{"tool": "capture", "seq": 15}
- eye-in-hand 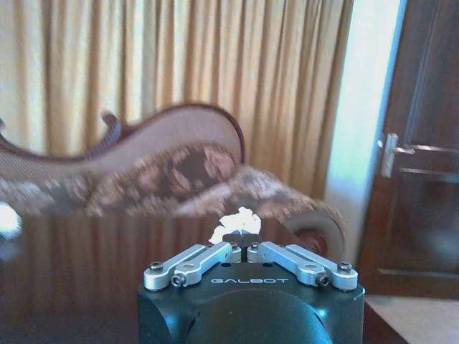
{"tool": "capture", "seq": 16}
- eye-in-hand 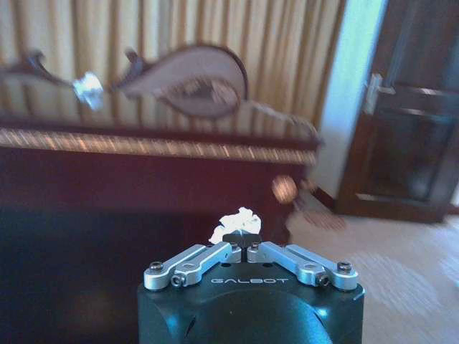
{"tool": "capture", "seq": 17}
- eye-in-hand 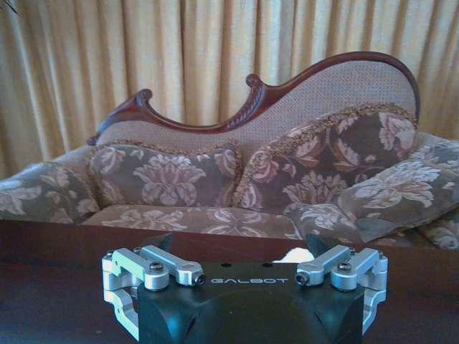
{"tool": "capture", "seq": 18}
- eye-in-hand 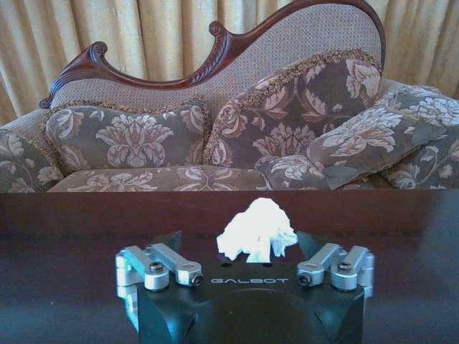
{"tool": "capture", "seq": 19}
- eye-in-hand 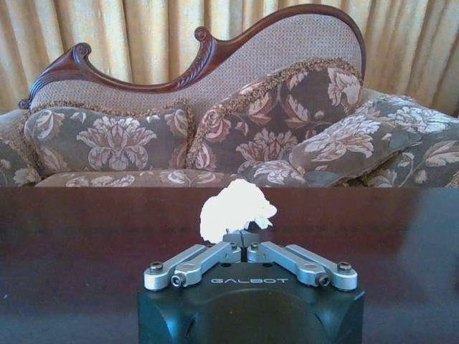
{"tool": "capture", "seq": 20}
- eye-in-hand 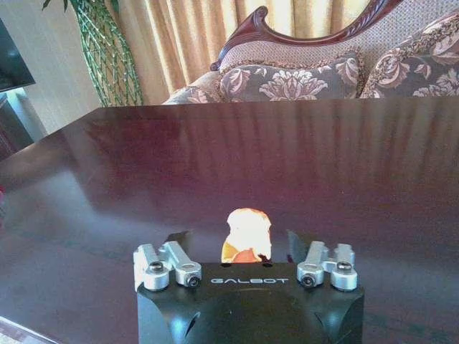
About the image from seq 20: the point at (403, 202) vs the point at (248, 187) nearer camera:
the point at (403, 202)
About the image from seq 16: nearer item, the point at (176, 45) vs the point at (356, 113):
the point at (356, 113)
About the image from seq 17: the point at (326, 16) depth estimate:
1.73 m
